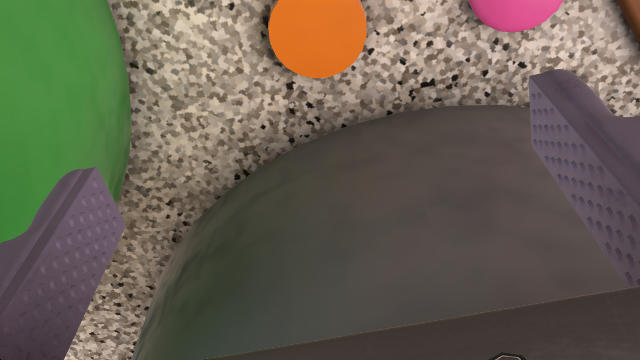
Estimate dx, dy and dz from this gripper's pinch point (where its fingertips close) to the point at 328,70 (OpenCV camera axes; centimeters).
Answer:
(0.8, -6.7, 24.1)

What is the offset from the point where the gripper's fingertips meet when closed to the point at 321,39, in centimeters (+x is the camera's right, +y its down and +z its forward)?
(0.3, -8.5, 23.0)

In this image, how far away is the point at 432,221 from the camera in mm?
307

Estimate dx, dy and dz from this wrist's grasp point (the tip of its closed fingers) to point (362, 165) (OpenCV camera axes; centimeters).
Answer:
(2.9, -0.3, 22.1)

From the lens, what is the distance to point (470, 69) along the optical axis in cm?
41.1

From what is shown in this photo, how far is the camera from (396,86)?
41.8 centimetres

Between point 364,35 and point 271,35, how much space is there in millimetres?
61

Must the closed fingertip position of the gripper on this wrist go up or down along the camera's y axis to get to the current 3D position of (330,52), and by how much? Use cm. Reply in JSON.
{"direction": "up", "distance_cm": 7.8}

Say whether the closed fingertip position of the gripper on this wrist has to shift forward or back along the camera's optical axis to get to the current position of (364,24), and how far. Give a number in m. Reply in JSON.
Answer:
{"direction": "forward", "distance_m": 0.225}

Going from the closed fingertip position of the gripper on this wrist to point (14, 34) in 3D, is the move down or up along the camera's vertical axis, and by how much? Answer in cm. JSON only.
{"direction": "up", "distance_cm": 6.0}

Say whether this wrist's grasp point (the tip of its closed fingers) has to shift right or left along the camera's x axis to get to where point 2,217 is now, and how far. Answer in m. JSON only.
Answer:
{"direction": "left", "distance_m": 0.130}

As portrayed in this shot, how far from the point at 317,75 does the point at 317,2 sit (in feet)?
0.160

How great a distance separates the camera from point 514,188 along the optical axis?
0.324 m

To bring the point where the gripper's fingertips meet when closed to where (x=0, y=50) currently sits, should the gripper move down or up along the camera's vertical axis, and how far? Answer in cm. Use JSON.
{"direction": "up", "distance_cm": 5.0}

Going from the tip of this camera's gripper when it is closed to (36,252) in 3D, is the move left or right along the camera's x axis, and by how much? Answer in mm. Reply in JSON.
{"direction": "left", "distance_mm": 58}

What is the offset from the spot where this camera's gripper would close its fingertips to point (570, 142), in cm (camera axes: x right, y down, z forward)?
(5.3, -0.1, -3.2)

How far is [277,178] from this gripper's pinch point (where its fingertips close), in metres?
0.260

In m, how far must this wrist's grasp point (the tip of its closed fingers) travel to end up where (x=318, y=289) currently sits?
0.152

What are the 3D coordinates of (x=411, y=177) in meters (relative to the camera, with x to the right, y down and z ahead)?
(0.054, -0.001, 0.346)

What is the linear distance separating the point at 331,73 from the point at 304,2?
51 mm
